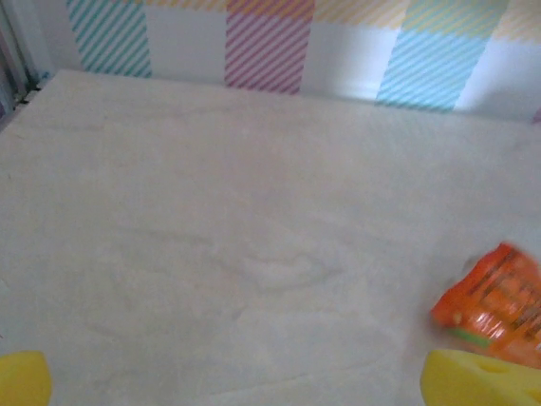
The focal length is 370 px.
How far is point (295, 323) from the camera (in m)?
0.242
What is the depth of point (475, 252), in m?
0.286
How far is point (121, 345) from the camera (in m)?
0.228
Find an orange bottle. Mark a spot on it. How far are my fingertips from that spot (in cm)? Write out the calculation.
Where the fingertips would meet: at (235, 370), depth ≈ 9.3 cm
Orange bottle: at (494, 304), depth ≈ 19.5 cm
Forward = object depth - fingertip depth = 19.5 - 9.3 = 10.2 cm
Right of the fingertips ≈ 13.8 cm
Down from the fingertips ≈ 0.5 cm
Straight-line distance = sqrt(forward^2 + right^2 + down^2) = sqrt(10.2^2 + 13.8^2 + 0.5^2) = 17.2 cm
